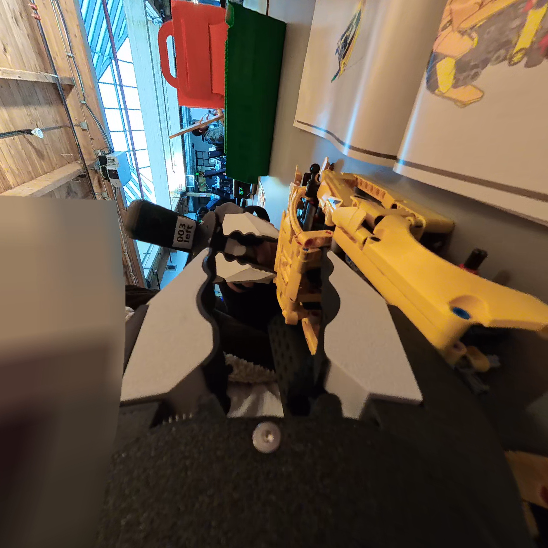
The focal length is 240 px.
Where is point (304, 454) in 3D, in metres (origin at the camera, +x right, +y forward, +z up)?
(0.006, 0.047, -0.036)

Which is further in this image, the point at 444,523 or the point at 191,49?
the point at 191,49

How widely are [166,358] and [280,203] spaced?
1.411 ft

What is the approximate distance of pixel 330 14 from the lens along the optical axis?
243mm

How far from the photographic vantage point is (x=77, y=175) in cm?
397.1

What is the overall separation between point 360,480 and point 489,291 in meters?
0.064

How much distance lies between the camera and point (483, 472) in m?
0.048

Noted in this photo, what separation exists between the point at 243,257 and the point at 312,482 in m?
0.255

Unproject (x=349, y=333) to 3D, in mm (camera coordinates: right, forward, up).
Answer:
(25, 79, -20)

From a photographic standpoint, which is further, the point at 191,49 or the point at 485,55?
the point at 191,49

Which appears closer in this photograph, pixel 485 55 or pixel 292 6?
pixel 485 55

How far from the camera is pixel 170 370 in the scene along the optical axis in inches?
2.62

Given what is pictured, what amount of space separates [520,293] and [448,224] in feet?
0.178

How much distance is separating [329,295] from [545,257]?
0.077m

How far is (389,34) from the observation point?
0.426 feet

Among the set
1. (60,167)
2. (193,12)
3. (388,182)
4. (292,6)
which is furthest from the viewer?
(60,167)

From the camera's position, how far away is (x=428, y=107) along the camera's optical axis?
11.6cm

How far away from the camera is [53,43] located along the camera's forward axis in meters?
3.601

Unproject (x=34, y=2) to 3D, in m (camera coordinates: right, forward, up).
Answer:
(-3.100, 3.018, 3.500)

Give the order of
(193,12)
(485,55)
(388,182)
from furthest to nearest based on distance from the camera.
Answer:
1. (193,12)
2. (388,182)
3. (485,55)

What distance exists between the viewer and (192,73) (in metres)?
0.853

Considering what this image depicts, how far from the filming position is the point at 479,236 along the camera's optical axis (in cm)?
10.7

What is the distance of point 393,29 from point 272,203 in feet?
1.333
